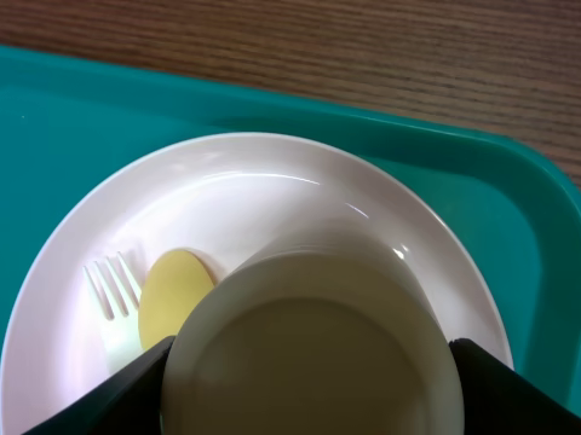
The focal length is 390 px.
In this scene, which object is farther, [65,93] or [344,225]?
[65,93]

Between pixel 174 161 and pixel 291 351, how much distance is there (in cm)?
10.6

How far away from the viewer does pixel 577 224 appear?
0.127 metres

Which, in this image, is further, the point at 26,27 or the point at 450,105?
the point at 26,27

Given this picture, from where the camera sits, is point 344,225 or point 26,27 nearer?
point 344,225

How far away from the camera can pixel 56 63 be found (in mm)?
169

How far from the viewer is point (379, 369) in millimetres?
66

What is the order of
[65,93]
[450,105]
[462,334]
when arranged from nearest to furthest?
[462,334] < [450,105] < [65,93]

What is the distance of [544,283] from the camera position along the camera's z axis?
5.38 inches

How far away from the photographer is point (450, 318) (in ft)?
0.447

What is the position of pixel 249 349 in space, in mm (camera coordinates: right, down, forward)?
(-7, 23, 68)

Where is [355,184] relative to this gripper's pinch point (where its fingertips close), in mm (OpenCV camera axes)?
(18, -47, 49)

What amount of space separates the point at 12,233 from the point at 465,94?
0.678 ft

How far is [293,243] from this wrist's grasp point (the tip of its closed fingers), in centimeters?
6.2

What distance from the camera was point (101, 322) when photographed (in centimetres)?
16.6

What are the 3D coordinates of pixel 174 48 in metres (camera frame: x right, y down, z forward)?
(-0.052, -0.076, 0.179)

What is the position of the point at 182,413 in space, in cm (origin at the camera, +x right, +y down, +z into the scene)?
(-1.9, 3.5, 7.1)

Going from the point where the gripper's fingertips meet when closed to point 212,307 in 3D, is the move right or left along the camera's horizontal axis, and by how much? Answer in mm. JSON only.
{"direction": "left", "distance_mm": 20}

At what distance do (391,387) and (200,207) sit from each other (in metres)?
0.112

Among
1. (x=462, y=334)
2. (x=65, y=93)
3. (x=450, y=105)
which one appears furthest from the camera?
(x=65, y=93)

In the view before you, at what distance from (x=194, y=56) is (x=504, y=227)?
0.488 feet

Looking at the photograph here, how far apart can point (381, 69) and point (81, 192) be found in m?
0.141

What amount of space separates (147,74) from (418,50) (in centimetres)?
11.1

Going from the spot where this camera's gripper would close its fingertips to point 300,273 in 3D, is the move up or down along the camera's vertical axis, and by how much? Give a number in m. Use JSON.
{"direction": "up", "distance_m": 0.024}

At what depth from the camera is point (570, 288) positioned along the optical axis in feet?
0.424

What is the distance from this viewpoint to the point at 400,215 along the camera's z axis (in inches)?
5.56

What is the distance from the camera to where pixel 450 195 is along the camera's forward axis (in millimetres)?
148
